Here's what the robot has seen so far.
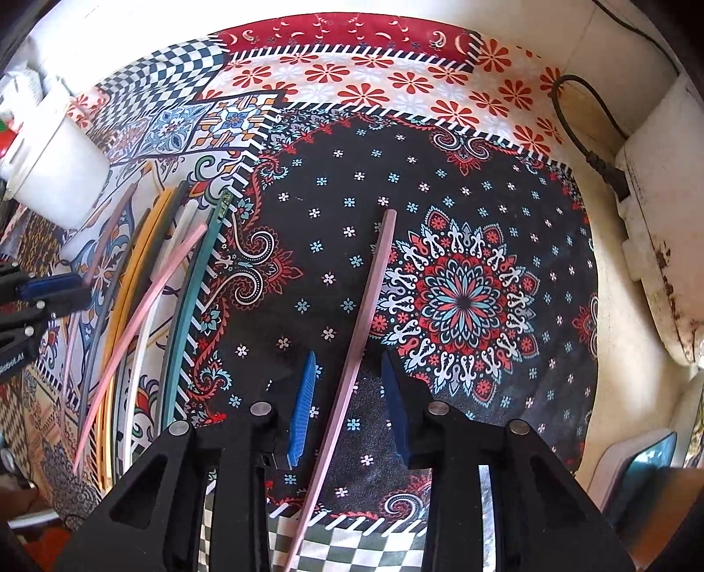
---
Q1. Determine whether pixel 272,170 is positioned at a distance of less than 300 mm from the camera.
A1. Yes.

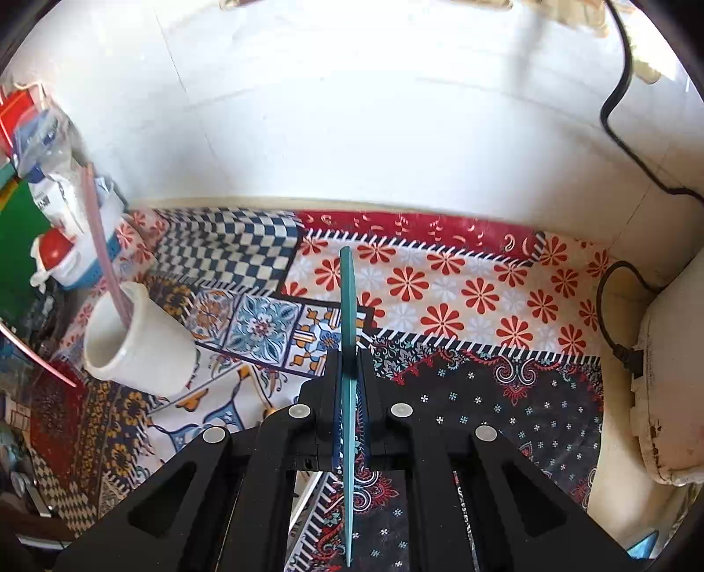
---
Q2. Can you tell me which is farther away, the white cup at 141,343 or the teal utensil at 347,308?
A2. white cup

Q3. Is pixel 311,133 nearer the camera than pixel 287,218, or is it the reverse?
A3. pixel 311,133

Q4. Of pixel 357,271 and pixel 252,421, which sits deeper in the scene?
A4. pixel 357,271

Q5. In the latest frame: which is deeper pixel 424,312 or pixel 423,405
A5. pixel 424,312

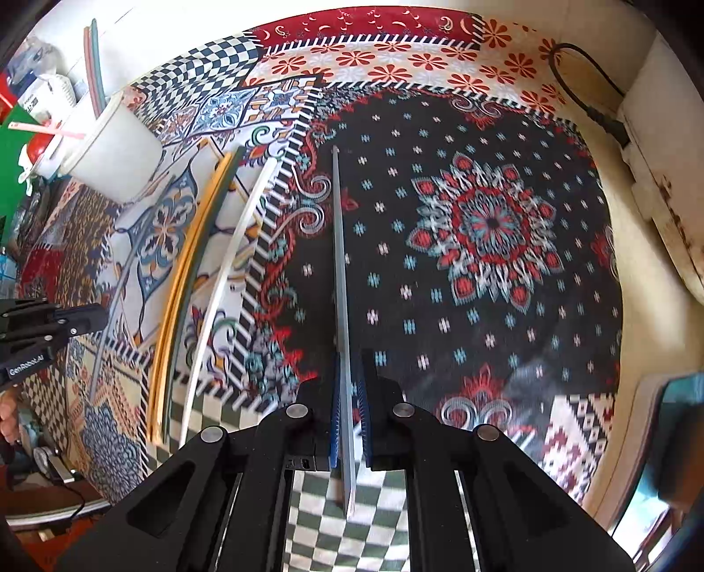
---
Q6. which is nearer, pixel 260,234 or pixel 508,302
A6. pixel 508,302

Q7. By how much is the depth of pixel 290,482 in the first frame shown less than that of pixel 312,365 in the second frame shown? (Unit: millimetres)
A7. 114

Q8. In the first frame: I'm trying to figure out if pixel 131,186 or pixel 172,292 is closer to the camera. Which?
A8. pixel 172,292

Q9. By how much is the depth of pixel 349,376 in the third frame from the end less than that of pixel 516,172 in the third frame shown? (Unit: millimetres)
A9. 34

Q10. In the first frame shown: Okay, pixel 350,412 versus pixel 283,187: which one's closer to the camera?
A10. pixel 350,412

